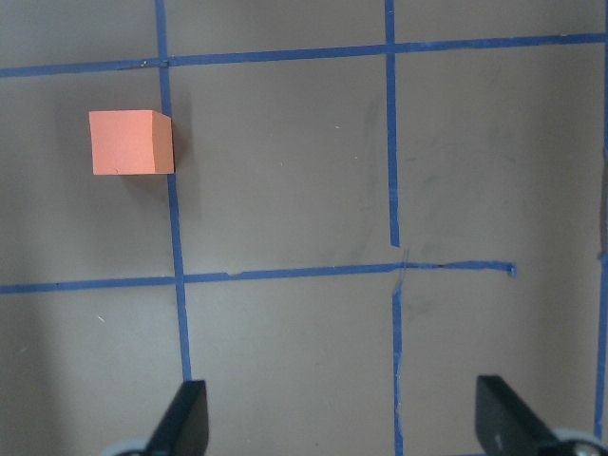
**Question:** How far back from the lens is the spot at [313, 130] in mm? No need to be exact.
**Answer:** ~479 mm.

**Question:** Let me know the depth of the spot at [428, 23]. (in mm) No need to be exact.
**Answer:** ~466 mm.

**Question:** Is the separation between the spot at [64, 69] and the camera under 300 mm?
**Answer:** No.

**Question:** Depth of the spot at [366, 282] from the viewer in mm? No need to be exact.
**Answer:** ~500 mm.

